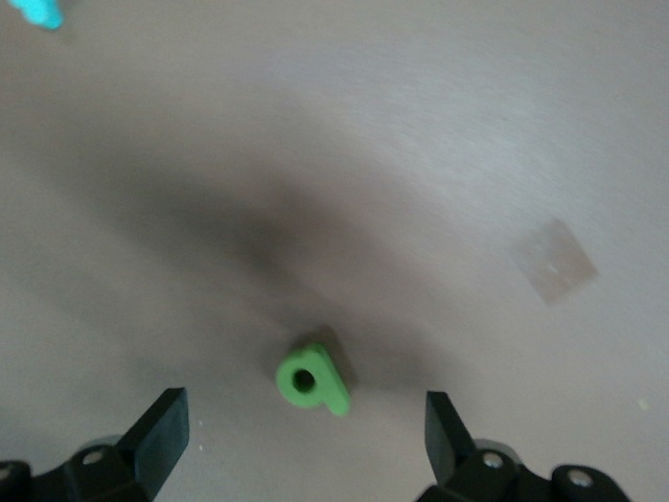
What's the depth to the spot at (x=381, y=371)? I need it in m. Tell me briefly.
The z-distance from the camera to the spot at (x=381, y=371) is 0.180 m.
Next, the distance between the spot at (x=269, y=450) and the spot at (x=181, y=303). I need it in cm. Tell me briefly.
The spot at (x=269, y=450) and the spot at (x=181, y=303) are 8.2 cm apart.
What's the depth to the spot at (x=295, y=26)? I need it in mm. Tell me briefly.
The camera is separated from the spot at (x=295, y=26) by 153 mm.
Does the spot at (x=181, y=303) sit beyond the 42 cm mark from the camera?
No.
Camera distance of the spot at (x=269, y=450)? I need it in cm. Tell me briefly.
Looking through the camera, the spot at (x=269, y=450) is about 19.2 cm away.
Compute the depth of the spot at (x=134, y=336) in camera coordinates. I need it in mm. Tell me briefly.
The camera is separated from the spot at (x=134, y=336) by 184 mm.
